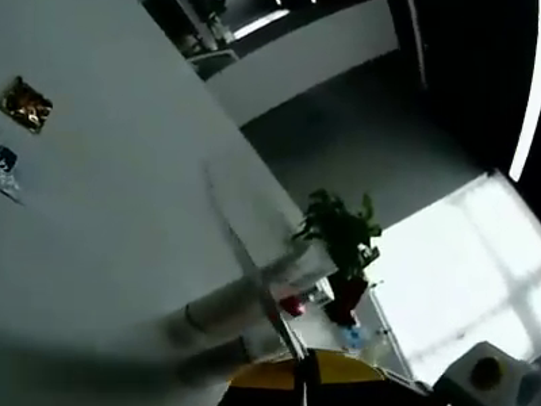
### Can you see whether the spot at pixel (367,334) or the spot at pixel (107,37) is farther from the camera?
spot at pixel (367,334)

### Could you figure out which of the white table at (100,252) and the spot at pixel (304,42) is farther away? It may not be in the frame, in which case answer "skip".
spot at pixel (304,42)

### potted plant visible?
yes

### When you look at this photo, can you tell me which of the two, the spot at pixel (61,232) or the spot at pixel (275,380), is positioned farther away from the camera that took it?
spot at pixel (61,232)

